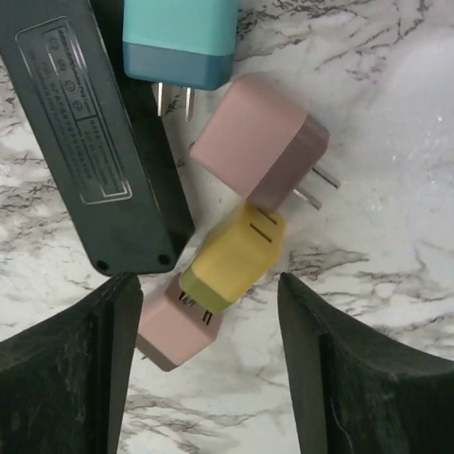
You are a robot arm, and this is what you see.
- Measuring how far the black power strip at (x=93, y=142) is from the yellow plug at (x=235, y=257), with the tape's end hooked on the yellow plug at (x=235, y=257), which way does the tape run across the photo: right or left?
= left
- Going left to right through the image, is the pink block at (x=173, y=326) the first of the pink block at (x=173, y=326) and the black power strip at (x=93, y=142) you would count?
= no
